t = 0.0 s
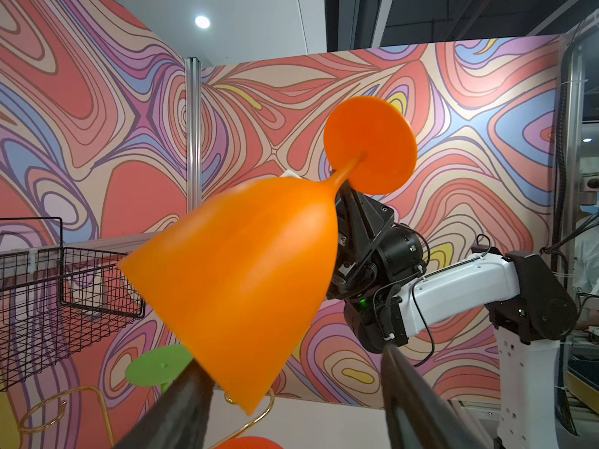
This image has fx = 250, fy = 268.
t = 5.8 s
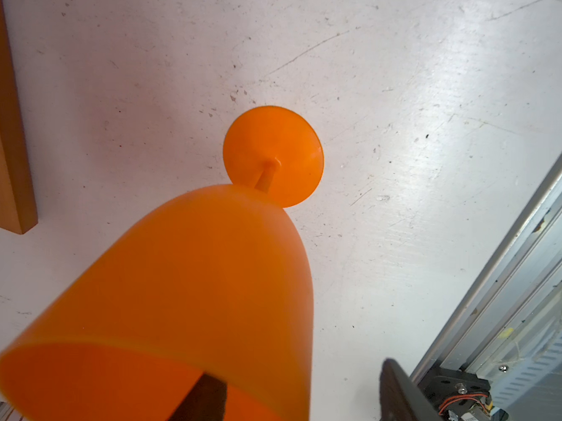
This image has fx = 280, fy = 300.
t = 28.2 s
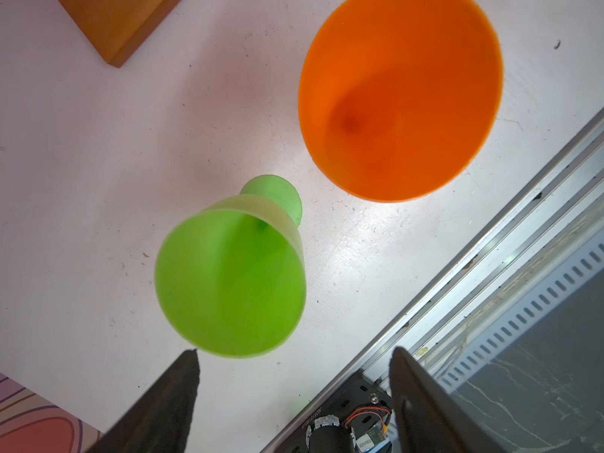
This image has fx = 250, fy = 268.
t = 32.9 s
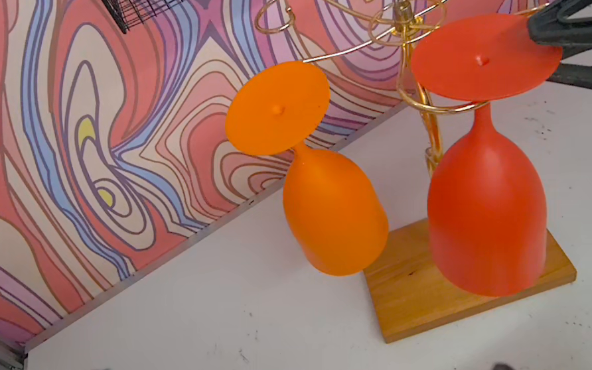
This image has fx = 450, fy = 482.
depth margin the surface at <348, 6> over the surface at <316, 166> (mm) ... 311
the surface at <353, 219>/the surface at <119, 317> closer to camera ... surface at <353, 219>
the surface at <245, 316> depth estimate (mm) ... 606
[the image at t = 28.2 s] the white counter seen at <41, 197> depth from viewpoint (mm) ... 285
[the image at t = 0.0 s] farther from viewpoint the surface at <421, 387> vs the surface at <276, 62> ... surface at <276, 62>
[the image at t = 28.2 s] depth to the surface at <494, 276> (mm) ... 314
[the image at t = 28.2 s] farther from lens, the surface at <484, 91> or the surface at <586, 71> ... surface at <586, 71>
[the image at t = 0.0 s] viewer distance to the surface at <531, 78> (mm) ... 669
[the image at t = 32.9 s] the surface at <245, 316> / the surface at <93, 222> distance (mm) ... 269
